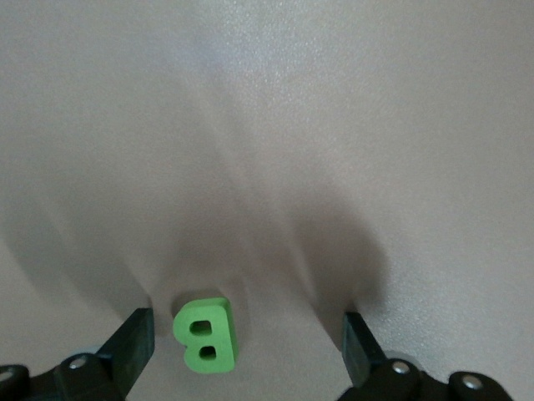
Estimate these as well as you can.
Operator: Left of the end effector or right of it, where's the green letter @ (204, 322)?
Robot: Pretty sure it's left.
